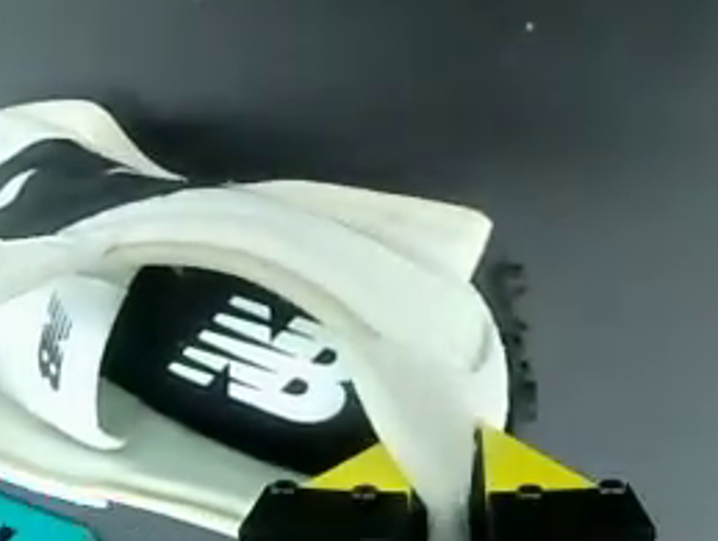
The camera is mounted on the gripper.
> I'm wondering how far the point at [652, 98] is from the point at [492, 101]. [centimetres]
6.3 centimetres
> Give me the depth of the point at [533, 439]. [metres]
0.247 metres
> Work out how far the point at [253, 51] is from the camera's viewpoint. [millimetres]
221 millimetres
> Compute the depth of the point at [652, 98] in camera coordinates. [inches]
7.7 inches
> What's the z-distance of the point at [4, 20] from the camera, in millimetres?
241 millimetres
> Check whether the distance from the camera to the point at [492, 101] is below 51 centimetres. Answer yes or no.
yes
